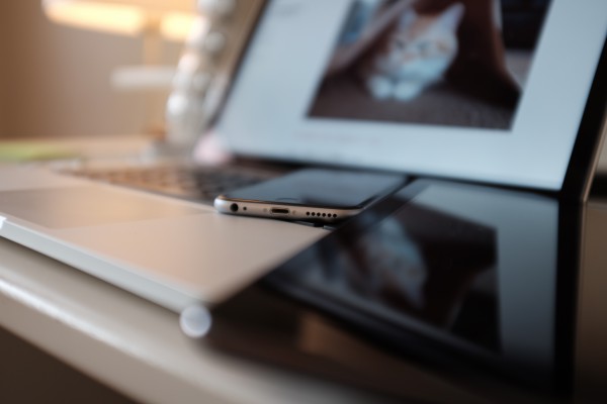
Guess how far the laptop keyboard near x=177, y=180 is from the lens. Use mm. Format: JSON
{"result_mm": 397}
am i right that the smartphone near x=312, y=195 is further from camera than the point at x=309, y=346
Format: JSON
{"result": true}
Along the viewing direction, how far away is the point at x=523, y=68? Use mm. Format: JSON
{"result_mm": 386}
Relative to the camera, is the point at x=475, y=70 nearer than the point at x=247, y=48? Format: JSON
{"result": true}
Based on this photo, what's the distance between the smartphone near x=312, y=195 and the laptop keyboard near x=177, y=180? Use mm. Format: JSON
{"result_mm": 107}
